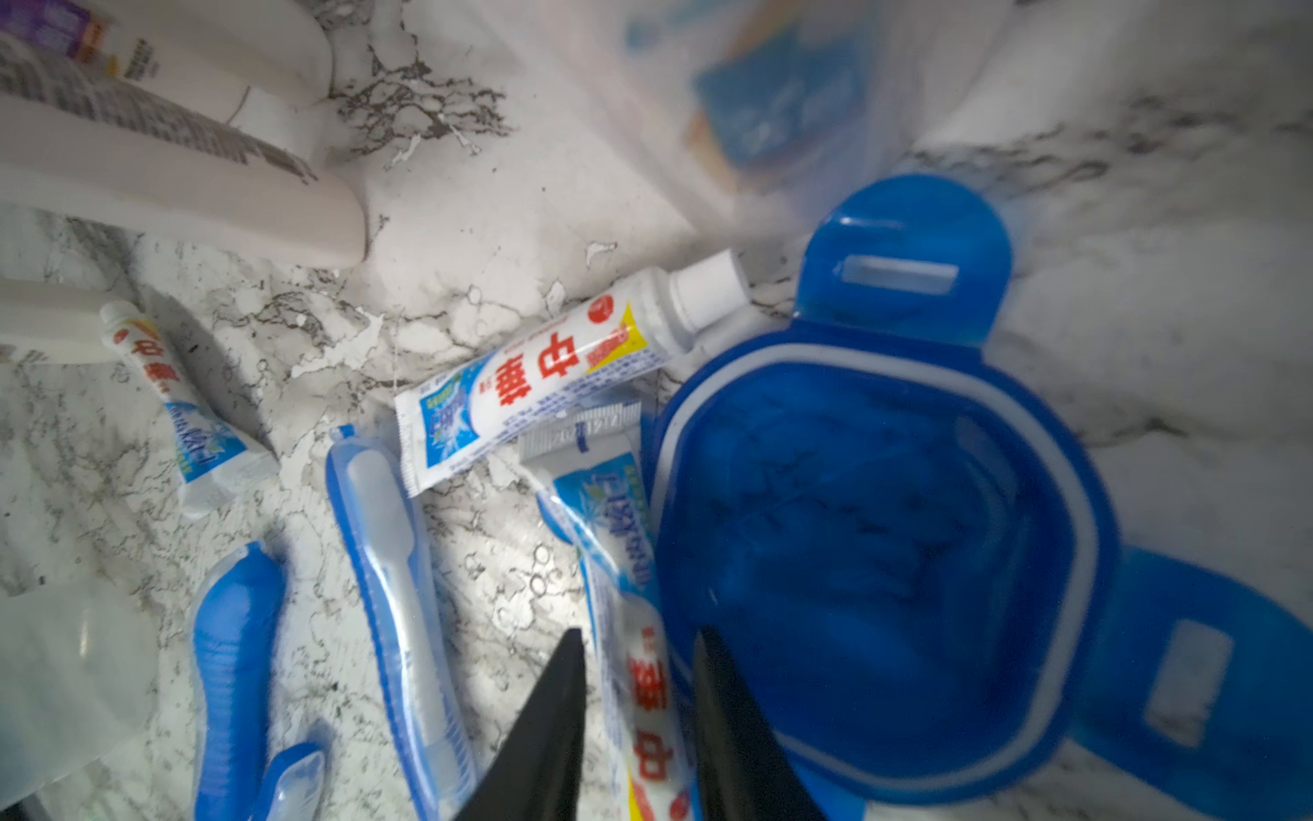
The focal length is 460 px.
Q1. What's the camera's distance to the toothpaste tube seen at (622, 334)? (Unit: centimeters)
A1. Maybe 9.4 centimeters.

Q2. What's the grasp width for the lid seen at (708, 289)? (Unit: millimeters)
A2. My estimate is 14 millimeters.

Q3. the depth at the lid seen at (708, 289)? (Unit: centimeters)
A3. Roughly 9.1 centimeters.

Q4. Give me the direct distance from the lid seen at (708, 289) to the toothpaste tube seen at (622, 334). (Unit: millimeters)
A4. About 19 millimeters.

